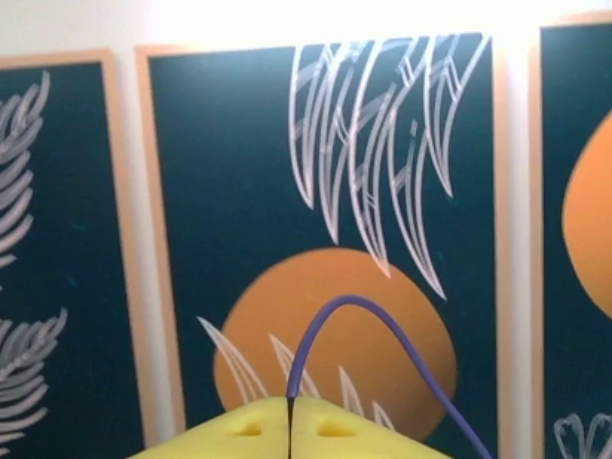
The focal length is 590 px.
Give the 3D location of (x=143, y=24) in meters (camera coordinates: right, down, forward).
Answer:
(-0.145, -0.182, 0.512)

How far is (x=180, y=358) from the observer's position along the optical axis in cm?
56.7

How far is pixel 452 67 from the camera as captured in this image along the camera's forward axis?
0.525 meters

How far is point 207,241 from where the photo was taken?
54.8 cm

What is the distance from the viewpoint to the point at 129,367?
0.567m

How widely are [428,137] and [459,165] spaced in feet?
0.128

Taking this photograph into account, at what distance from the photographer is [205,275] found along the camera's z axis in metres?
0.553

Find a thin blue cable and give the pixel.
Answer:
[367,305]

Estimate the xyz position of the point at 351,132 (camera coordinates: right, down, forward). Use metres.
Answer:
(0.041, -0.088, 0.533)

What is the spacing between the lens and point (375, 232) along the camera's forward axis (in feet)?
1.805

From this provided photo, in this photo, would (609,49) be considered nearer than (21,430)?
Yes

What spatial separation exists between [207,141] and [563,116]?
324mm

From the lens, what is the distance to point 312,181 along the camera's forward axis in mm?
540

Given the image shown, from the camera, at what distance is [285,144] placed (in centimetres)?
53.4

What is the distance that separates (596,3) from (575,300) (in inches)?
10.65

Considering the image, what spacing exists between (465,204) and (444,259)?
5.5 centimetres

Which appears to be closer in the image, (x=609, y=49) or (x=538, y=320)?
(x=609, y=49)
